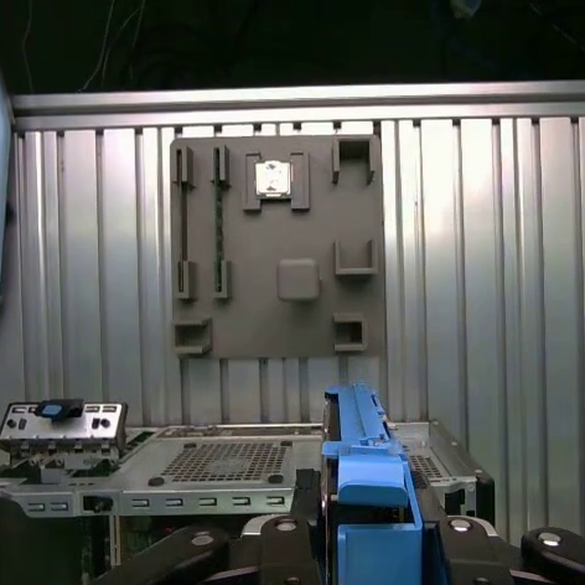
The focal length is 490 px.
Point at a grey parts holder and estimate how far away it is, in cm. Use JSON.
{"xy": [277, 216], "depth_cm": 47.9}
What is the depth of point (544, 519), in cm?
49.0
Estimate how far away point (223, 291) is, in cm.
45.7
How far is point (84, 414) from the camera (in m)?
0.362
